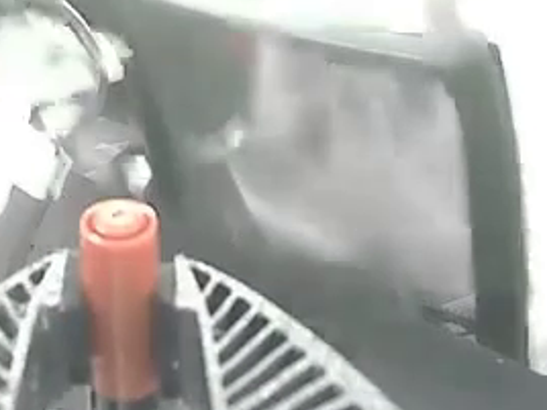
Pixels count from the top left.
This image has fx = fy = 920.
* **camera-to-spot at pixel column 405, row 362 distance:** 539 mm
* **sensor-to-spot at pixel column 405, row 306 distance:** 588 mm
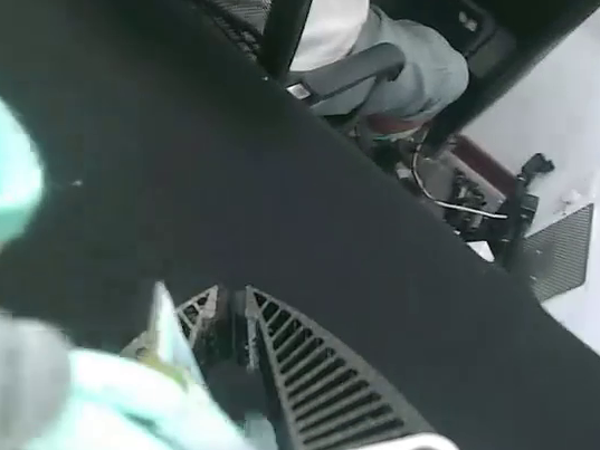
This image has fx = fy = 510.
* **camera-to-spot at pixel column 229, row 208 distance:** 345 mm
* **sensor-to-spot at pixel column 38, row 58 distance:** 335 mm
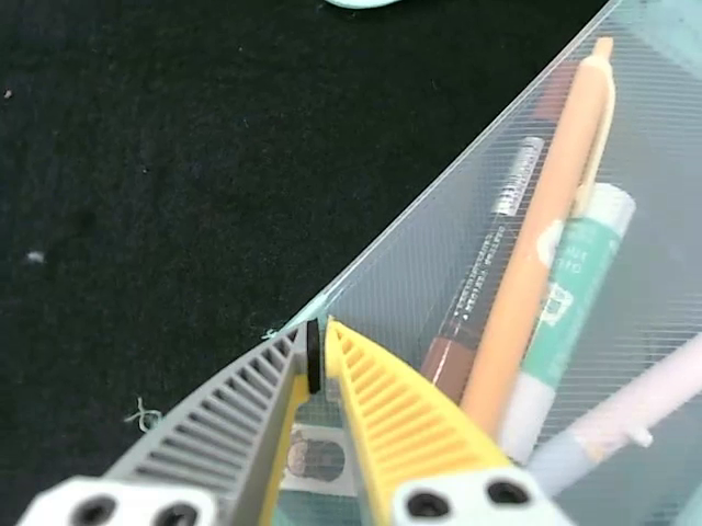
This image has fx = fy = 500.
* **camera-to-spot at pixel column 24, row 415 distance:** 135 mm
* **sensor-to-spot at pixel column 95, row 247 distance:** 142 mm
